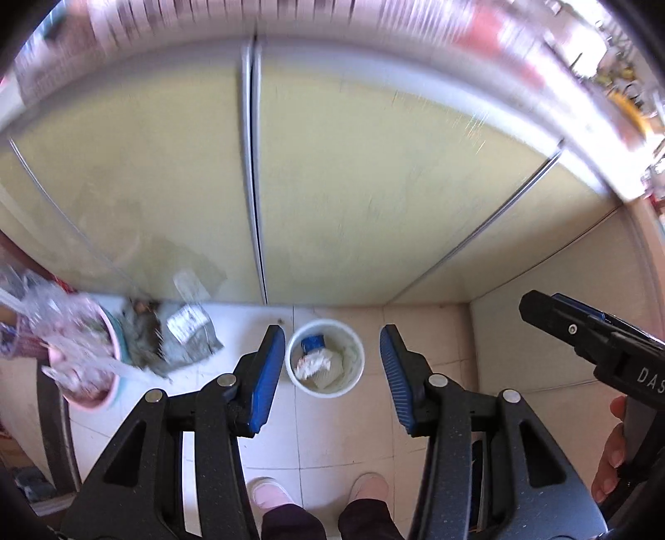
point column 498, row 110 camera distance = 0.167 m
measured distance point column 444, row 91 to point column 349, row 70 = 0.082 m
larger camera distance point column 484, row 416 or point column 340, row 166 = point column 340, row 166
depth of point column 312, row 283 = 0.563 m
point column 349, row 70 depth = 0.148 m
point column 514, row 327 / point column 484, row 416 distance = 0.725 m
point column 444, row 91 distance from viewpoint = 0.160 m
